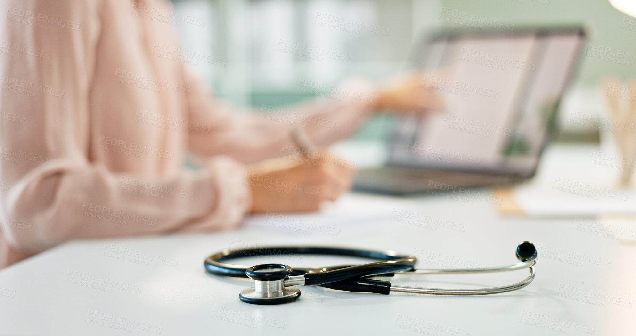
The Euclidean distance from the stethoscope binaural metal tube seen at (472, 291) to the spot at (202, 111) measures 73 centimeters.
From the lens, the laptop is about 109 centimeters away.
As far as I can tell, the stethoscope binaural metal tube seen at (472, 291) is 52 centimeters from the camera.
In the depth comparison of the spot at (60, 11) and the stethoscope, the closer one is the stethoscope.
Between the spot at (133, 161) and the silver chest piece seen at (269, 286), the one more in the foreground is the silver chest piece seen at (269, 286).
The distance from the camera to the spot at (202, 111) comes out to 116 centimeters.
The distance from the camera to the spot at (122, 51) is 80 centimeters.
